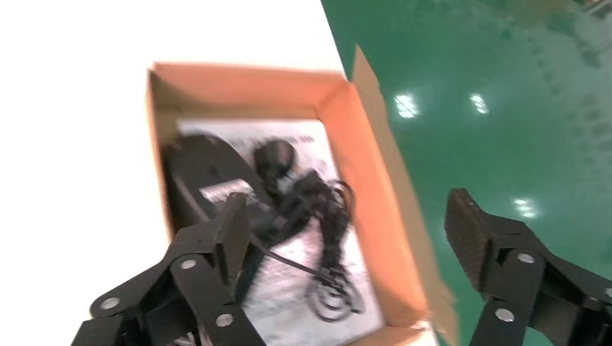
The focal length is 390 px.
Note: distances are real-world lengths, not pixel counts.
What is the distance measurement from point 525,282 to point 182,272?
8.7 cm

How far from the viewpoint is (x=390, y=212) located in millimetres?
360

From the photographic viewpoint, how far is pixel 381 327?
358 mm

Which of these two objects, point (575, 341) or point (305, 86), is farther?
point (305, 86)

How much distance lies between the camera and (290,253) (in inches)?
13.14

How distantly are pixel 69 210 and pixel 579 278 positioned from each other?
0.281 meters

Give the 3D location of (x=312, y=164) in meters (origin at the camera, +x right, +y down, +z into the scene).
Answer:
(0.007, -0.008, 0.383)

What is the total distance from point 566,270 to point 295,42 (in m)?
0.387

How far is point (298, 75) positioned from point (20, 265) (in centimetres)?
24.6

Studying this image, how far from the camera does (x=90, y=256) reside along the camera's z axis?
10.11 inches

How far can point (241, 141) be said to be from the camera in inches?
13.93

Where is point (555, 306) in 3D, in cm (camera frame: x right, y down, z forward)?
(6.5, 3.5, 9.7)

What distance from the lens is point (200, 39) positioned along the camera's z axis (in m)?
0.369

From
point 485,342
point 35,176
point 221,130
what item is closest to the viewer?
point 485,342

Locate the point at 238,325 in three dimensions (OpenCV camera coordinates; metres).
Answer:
(-0.014, 0.033, 0.082)

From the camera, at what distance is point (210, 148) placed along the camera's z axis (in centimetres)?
30.8

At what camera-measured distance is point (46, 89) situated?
28.3cm

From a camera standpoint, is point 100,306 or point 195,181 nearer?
point 100,306

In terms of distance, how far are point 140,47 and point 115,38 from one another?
0.019 m

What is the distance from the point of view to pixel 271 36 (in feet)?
1.377

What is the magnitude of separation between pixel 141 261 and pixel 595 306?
26.2 cm

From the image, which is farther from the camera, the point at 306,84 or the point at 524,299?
the point at 306,84

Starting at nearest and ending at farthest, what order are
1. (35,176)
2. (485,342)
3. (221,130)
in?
(485,342) → (35,176) → (221,130)
